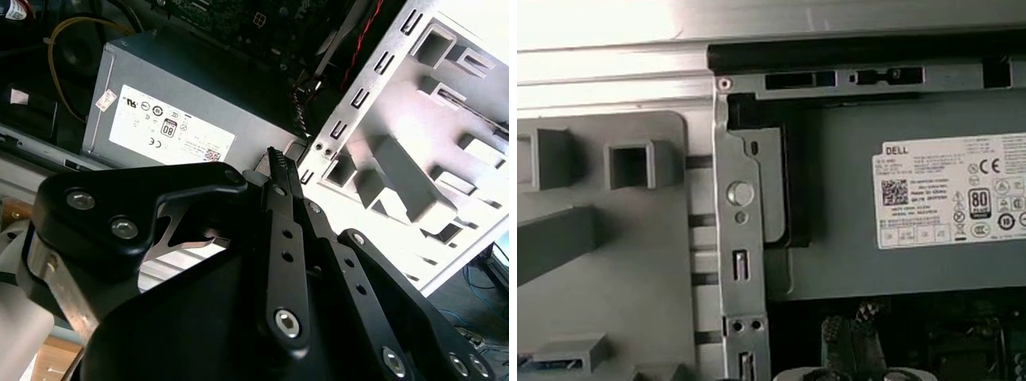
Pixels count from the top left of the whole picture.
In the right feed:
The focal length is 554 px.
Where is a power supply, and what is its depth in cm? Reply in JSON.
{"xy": [957, 190], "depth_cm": 22.1}
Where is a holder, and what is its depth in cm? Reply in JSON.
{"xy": [553, 162], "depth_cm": 34.8}
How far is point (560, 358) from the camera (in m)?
0.342
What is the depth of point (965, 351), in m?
0.354
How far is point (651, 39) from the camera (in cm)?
37.7
